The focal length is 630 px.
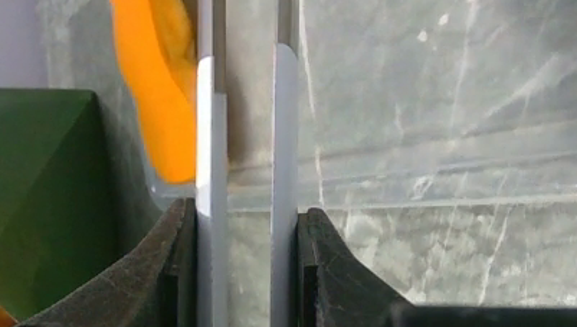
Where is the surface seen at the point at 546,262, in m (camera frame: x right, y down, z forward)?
(0.077, 0.030, 0.188)

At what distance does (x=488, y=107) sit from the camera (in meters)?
0.19

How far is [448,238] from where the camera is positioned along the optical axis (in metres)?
0.22

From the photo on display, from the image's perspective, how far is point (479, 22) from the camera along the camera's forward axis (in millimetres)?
190

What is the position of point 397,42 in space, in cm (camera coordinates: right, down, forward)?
(3.9, -4.3, 22.2)

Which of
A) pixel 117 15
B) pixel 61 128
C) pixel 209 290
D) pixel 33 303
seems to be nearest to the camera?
pixel 209 290

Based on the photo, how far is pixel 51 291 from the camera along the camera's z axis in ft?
1.35

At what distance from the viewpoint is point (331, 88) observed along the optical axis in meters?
0.26

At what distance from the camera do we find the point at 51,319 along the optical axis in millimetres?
82

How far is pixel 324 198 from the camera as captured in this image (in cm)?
28.0

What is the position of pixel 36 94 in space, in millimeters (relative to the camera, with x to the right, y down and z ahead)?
(-211, -58, 518)

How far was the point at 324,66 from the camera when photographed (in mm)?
261

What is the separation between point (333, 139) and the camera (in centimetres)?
26.6

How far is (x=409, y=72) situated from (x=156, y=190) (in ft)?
0.92

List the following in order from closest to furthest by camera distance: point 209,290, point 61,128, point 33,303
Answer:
point 209,290, point 33,303, point 61,128

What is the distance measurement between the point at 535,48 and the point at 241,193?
20.2 cm

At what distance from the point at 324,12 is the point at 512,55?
0.09 meters

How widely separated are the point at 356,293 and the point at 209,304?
0.04 metres

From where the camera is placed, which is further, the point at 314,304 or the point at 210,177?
the point at 210,177

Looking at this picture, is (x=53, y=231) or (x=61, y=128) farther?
(x=61, y=128)

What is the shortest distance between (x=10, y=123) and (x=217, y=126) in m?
0.38

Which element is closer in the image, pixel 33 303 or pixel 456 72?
pixel 456 72
